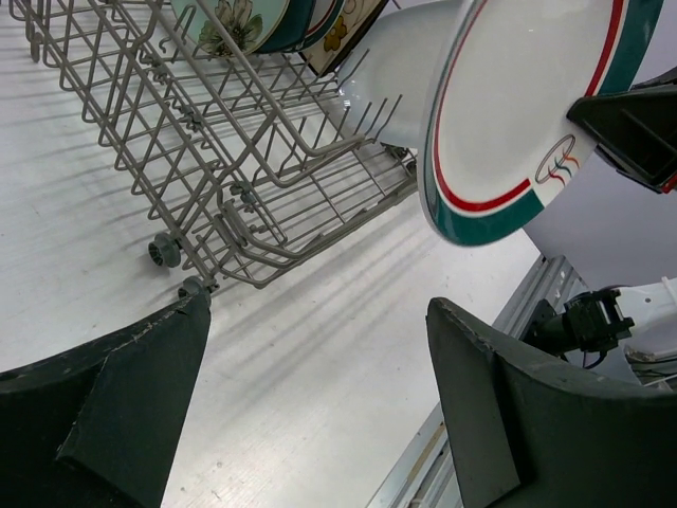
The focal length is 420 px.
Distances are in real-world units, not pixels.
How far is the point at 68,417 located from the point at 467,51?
0.221 m

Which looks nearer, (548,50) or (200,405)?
(548,50)

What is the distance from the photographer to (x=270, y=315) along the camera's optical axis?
0.457 m

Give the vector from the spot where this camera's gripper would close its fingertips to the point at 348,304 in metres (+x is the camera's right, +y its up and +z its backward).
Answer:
(0.028, -0.042, -0.378)

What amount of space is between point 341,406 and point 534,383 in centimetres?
41.1

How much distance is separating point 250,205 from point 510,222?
27.8 cm

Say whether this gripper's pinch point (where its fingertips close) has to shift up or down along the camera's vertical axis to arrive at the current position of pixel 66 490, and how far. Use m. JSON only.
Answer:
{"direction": "down", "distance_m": 0.026}

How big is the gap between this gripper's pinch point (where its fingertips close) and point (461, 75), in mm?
147

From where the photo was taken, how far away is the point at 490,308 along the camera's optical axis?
69.2 cm

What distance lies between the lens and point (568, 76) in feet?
0.881

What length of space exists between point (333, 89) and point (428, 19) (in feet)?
0.569

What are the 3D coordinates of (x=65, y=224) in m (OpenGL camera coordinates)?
(-0.245, 0.031, -0.380)

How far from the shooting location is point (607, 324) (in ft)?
1.983

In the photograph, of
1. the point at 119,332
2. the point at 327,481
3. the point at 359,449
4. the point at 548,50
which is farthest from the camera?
the point at 359,449

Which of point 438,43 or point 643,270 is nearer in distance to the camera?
point 438,43

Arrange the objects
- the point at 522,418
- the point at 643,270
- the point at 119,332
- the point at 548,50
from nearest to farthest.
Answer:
the point at 522,418 < the point at 119,332 < the point at 548,50 < the point at 643,270

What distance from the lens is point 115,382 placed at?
0.289ft

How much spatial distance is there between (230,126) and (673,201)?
0.809m

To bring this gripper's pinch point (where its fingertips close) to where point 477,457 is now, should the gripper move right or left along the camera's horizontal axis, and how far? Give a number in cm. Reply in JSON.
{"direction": "right", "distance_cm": 4.0}

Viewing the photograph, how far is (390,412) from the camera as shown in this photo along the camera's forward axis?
1.603ft

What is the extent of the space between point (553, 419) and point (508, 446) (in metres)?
0.020

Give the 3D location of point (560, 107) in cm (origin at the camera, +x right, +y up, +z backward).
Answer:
(15.6, 10.2, -27.9)

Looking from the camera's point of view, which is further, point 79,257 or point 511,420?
point 79,257

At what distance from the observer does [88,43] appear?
0.448 metres

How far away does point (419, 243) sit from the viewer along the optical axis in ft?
2.174

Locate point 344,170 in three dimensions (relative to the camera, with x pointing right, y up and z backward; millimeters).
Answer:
(21, 133, -635)

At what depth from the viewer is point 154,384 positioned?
107mm
